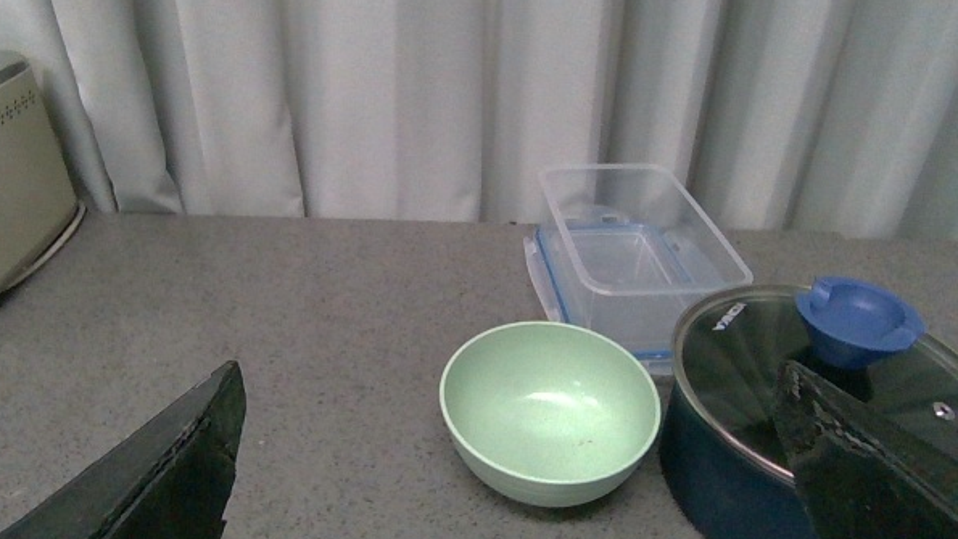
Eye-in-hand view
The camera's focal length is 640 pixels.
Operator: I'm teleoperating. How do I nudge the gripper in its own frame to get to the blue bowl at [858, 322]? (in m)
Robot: Using the gripper's own axes, the move from the fingertips to the blue bowl at [858, 322] is 0.208 metres to the right, 0.136 metres down and 0.188 metres forward.
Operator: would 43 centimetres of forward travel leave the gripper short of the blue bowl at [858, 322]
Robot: No.
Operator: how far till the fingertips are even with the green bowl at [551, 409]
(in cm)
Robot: Ignoring sideways offset, the green bowl at [551, 409] is ahead of the fingertips along the gripper's pointing direction by 24.5 centimetres.
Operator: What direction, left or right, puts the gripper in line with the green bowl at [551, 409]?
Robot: From the hand's current position, the green bowl at [551, 409] is to the right.
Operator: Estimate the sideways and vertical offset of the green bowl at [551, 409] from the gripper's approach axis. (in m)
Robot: In gripper coordinates, pointing the fingers straight at the green bowl at [551, 409] calls for a shift of 0.065 metres to the right and 0.256 metres down.
